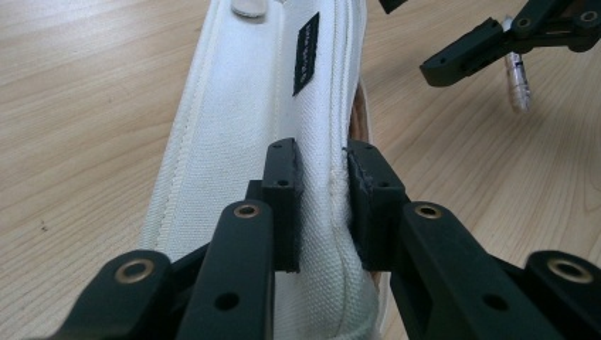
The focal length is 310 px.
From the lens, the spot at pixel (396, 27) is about 285 millimetres away.
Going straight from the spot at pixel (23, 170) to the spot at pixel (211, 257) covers 150 millimetres.
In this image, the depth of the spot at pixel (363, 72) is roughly 242 millimetres.
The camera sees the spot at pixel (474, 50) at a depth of 154 millimetres.
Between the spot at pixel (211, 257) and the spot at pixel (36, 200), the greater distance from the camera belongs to the spot at pixel (36, 200).
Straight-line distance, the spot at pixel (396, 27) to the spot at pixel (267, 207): 269 millimetres.
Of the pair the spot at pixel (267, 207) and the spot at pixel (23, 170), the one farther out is the spot at pixel (23, 170).
